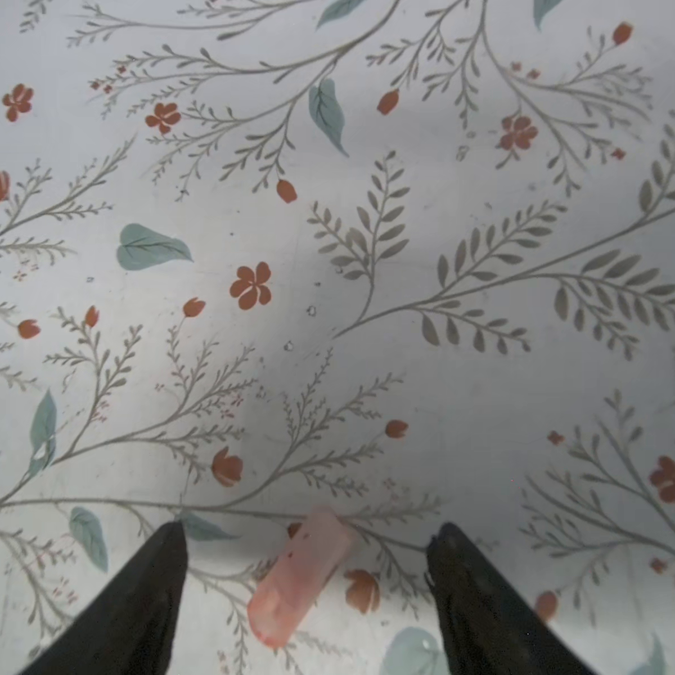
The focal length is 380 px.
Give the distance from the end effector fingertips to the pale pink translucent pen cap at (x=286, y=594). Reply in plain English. Around 0.038 metres, I'd say.
